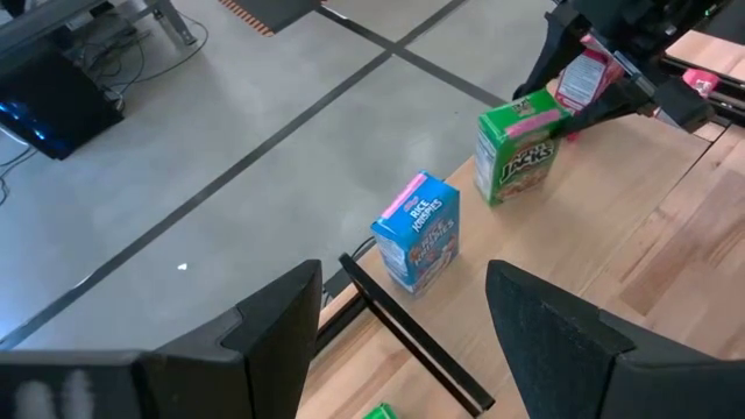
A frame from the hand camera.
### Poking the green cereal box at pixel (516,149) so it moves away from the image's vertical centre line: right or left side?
left

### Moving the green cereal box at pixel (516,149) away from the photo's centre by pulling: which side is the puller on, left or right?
right

